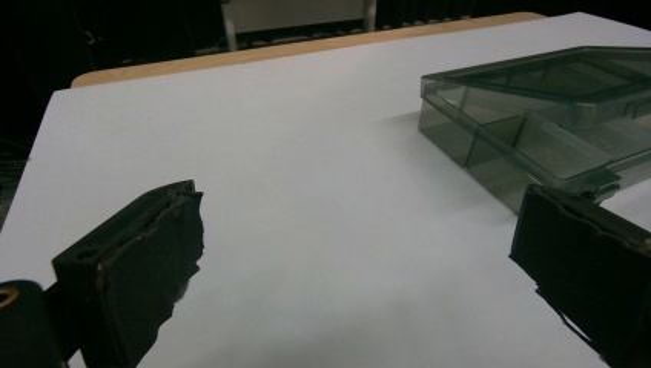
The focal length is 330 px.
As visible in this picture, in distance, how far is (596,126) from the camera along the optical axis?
247 millimetres

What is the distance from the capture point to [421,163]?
0.262 meters

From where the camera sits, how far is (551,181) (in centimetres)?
18.8

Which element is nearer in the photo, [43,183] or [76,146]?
[43,183]

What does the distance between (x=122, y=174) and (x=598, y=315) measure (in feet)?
0.915

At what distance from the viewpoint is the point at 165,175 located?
248 mm

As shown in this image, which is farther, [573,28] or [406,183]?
[573,28]

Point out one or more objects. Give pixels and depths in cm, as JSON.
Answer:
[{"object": "box", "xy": [538, 98], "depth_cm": 26.0}]

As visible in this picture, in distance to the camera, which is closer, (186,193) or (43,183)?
(186,193)

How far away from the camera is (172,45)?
154.5cm

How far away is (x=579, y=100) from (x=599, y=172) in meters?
0.089

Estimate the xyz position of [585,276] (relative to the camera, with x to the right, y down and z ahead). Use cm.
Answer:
(5.6, 2.0, 7.2)

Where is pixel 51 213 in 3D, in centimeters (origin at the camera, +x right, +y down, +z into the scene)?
(-18.2, 2.0, 21.9)

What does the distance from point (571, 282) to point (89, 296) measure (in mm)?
98

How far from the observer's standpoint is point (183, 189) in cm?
8.4

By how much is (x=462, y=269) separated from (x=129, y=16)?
1979 mm

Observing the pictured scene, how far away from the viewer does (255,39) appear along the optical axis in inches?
79.96

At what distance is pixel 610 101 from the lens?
259mm
